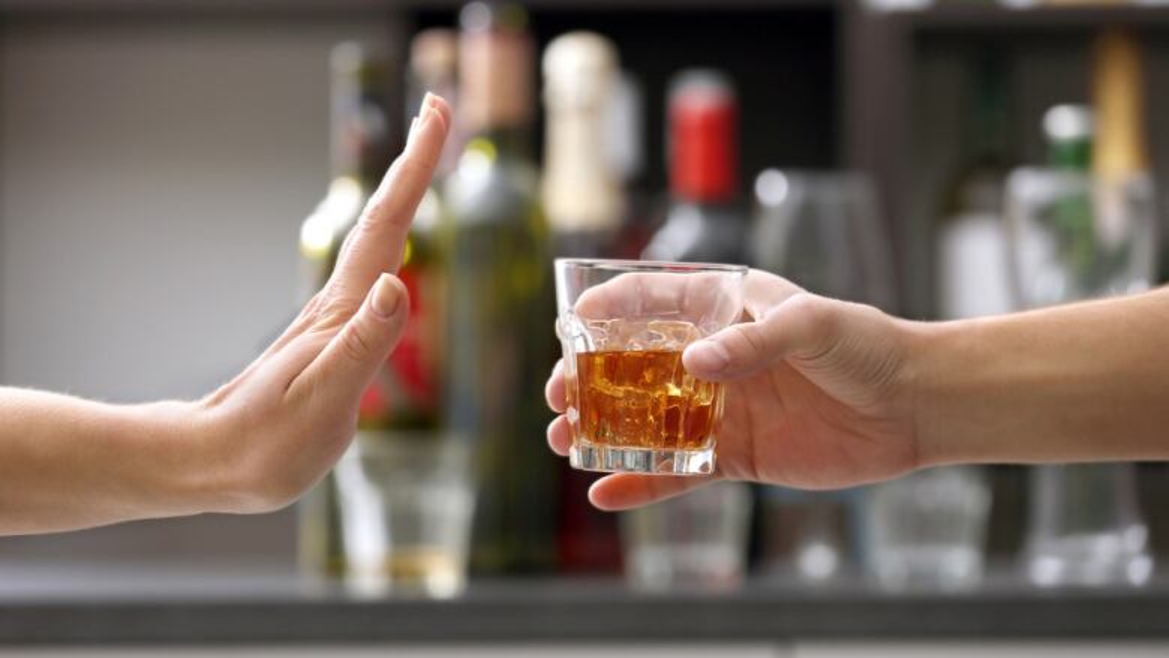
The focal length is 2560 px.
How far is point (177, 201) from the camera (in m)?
2.239
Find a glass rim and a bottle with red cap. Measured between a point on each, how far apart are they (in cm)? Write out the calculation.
Glass rim: pixel (651, 266), depth ≈ 99.0 cm
Bottle with red cap: pixel (702, 173), depth ≈ 167.7 cm
Difference across the image ≈ 9.3 cm
Depth difference = 167.7 - 99.0 = 68.7 cm
Straight-line distance = √(difference across the image² + depth difference²) = √(9.3² + 68.7²) = 69.3 cm
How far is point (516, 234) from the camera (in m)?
1.669
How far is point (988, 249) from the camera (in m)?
1.810
